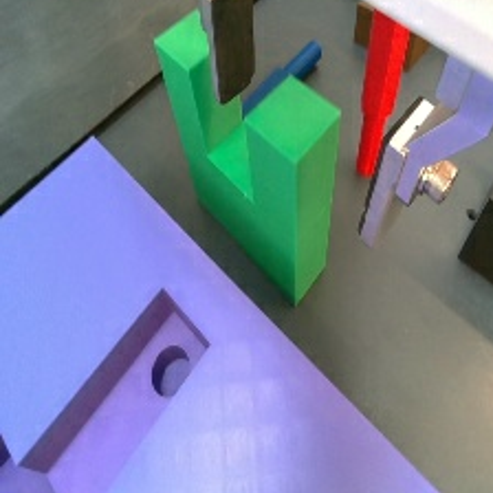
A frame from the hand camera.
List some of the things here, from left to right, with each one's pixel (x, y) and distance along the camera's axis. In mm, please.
- green U-shaped block: [267, 177]; 160 mm
- red plastic rod: [388, 40]; 187 mm
- brown wooden block: [417, 49]; 304 mm

